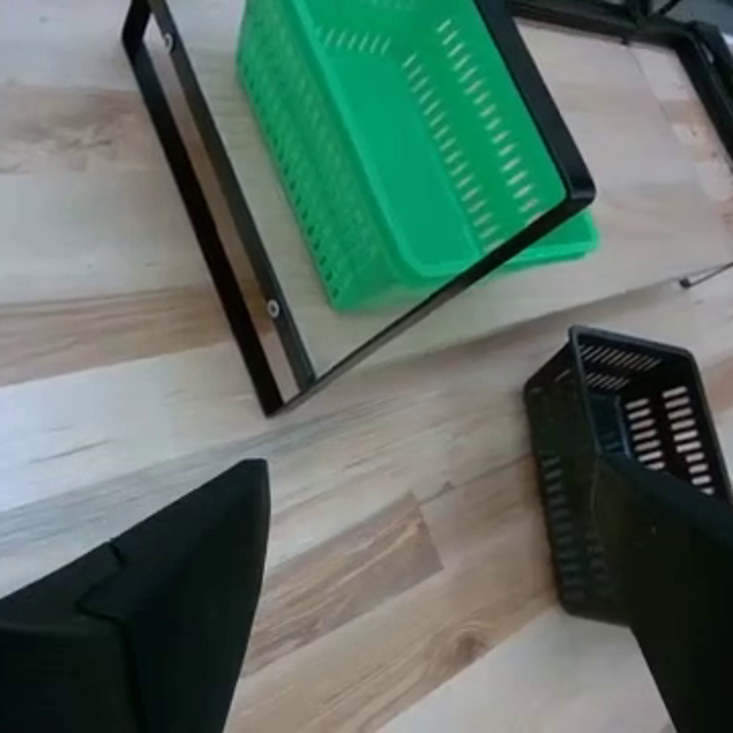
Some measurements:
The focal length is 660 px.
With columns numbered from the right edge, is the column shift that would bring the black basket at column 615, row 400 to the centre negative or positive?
positive
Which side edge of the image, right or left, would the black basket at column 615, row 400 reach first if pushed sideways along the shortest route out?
right
